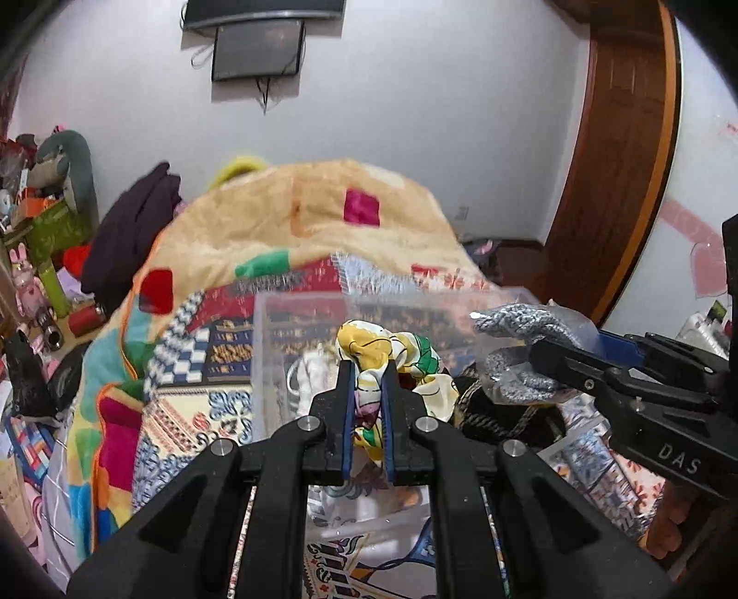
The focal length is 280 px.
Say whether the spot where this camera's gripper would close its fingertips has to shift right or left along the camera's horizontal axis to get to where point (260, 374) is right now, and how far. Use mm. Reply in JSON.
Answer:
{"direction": "left", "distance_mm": 56}

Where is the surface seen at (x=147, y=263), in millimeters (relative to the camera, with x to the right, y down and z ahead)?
(-449, -69, 443)

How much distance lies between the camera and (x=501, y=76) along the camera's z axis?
1.14 meters

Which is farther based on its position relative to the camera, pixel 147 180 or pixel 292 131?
pixel 292 131

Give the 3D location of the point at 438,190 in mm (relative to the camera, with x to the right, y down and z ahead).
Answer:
(407, -630, 1550)

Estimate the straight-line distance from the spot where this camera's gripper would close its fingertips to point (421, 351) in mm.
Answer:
29

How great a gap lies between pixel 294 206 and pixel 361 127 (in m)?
0.93

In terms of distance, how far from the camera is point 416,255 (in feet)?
1.86

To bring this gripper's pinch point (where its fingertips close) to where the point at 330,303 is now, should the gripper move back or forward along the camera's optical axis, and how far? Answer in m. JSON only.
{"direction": "forward", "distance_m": 0.079}

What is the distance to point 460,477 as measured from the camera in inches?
2.14

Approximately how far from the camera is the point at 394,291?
1.291 feet

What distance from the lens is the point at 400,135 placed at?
1288mm

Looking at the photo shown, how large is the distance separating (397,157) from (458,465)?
60.06 inches

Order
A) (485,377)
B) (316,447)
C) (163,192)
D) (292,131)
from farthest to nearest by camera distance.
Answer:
(292,131) > (163,192) > (485,377) > (316,447)

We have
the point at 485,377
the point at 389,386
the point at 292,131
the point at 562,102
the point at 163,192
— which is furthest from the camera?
the point at 562,102

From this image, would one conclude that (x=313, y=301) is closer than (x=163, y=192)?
Yes

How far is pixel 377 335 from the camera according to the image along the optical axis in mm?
119

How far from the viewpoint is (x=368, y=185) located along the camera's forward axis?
62.6 centimetres

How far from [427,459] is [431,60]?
1.61m

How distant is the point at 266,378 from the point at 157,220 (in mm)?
631

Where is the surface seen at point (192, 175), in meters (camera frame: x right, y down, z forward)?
(-0.868, -0.599, 1.101)

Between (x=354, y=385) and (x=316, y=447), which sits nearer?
(x=316, y=447)

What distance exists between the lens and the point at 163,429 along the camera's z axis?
0.16 meters

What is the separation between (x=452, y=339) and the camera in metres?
0.29

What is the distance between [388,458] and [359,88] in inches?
57.18

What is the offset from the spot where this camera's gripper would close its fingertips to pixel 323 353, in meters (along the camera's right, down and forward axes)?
(-0.034, 0.007, 0.077)

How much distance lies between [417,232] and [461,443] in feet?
2.01
